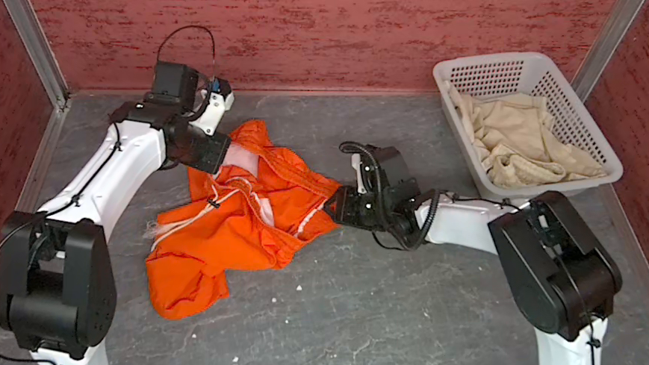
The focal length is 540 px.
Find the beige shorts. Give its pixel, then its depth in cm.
(512, 137), 110.9 cm
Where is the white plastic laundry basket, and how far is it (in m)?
(522, 130), 1.112 m
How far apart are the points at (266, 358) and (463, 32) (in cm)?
75.7
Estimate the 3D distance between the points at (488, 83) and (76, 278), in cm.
98.7
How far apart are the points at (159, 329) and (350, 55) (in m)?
0.677
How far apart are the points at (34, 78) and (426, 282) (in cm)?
91.7
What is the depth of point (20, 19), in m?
1.076
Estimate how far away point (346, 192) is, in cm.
92.6
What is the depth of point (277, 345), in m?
0.878
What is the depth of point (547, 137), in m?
1.114
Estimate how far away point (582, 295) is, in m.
0.545
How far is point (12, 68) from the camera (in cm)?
108.6
